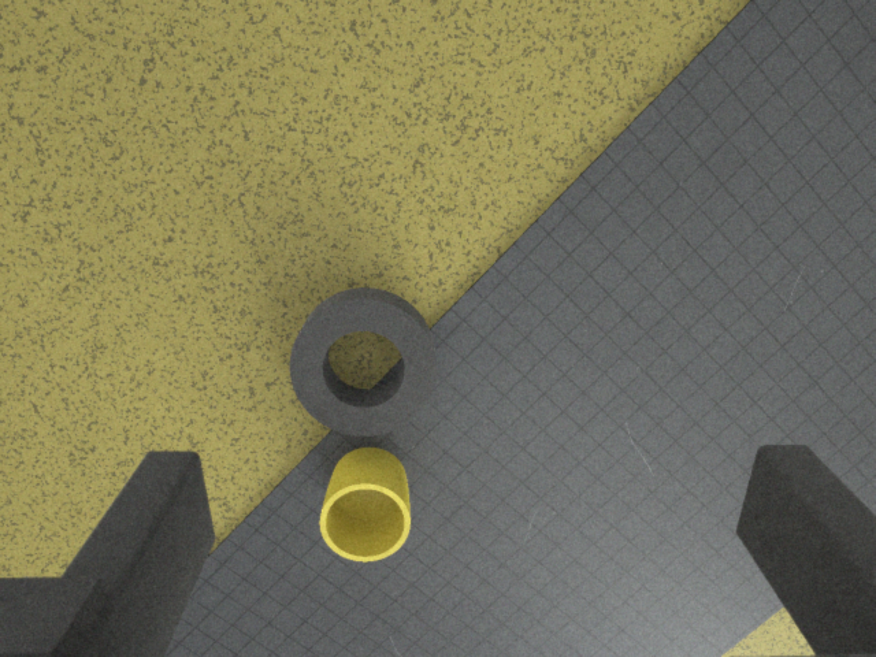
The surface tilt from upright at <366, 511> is 89 deg.
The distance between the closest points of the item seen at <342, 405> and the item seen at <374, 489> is 1.4cm.
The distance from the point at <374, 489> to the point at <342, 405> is 3.5cm.
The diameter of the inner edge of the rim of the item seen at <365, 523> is 3.1cm.
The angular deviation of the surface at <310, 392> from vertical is 90 deg.
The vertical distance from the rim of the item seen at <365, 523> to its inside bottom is 2.4cm.
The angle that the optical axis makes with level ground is 73 deg.
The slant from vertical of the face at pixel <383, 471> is 2 deg.
